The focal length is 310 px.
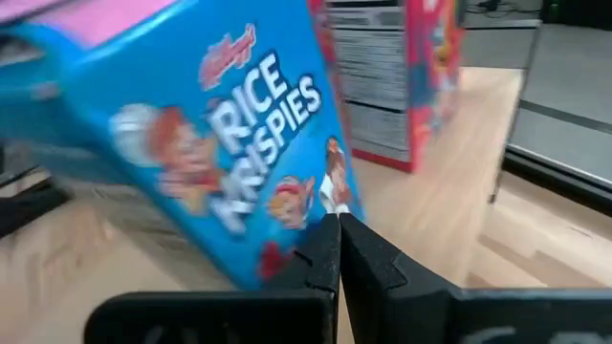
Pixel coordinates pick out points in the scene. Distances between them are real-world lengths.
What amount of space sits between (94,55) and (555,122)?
193.8 cm

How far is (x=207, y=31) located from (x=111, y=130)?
34mm

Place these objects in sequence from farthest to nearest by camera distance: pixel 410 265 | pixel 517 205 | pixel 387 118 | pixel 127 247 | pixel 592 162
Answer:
pixel 592 162 → pixel 127 247 → pixel 517 205 → pixel 387 118 → pixel 410 265

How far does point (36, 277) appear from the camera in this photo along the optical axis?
0.40 meters

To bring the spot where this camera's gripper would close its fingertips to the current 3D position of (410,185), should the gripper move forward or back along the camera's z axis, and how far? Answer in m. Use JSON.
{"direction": "forward", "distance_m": 0.066}

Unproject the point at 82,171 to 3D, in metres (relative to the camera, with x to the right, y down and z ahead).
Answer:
(-0.060, 0.000, 0.080)

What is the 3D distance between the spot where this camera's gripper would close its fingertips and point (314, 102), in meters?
0.04

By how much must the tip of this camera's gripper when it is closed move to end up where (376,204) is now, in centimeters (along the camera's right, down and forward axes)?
(2.4, 0.0, 6.5)

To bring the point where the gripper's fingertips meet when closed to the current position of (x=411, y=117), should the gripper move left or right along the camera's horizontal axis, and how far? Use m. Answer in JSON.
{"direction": "right", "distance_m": 0.037}

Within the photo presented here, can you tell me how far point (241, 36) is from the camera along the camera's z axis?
0.09 metres

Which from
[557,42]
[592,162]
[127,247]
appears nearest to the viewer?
[127,247]

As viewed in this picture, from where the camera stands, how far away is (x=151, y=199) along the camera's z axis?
0.247 feet

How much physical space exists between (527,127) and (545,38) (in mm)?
1016

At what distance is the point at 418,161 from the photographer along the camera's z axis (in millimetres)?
175

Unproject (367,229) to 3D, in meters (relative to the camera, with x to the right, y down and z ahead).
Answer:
(0.016, 0.017, 0.090)

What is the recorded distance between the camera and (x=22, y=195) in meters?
0.50

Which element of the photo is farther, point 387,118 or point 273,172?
point 387,118

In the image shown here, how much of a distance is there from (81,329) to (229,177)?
0.36 m

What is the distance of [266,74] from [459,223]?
11.7 cm

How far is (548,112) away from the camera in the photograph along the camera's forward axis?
1.60 metres

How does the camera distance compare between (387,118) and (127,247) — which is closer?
(387,118)

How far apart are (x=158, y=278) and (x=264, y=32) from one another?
1.136ft

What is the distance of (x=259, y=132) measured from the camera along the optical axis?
0.10 meters

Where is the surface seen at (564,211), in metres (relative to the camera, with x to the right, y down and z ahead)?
(0.242, 0.039, 0.297)

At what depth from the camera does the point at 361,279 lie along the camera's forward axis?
7.4 centimetres

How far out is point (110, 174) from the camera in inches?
2.90

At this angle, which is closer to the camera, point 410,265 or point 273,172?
point 410,265
